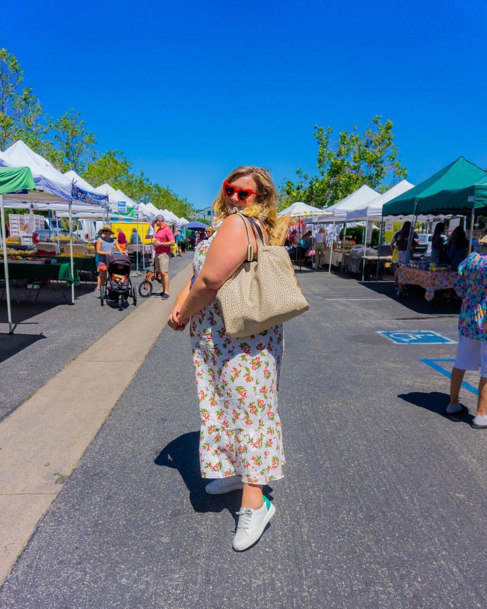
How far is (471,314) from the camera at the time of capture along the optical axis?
404 cm

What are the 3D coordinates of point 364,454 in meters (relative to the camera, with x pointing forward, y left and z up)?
(3.44, -0.90, -1.12)

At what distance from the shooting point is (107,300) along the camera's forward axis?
36.9ft

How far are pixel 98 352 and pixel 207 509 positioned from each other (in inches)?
158

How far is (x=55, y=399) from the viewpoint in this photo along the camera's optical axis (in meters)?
4.50

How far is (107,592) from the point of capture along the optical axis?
2092mm

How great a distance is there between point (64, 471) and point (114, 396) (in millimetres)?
1450

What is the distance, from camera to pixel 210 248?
2.16m

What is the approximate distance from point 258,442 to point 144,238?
25098mm

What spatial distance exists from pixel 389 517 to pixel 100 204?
11.3 metres

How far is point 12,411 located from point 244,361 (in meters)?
2.89

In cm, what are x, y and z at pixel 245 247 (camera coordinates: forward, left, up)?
(212, -1, 26)

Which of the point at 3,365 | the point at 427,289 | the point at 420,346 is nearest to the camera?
the point at 3,365

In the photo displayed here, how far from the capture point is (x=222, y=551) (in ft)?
7.81

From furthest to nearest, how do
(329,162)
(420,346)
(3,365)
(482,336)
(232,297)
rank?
1. (329,162)
2. (420,346)
3. (3,365)
4. (482,336)
5. (232,297)

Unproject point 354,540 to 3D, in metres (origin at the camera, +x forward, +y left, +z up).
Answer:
(2.47, -0.59, -1.26)

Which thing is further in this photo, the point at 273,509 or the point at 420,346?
the point at 420,346

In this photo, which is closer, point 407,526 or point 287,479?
point 407,526

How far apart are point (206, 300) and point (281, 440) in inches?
34.6

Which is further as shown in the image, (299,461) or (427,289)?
(427,289)

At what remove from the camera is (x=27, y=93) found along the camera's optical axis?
959 inches

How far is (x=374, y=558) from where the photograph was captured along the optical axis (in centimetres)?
232

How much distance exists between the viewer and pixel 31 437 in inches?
145
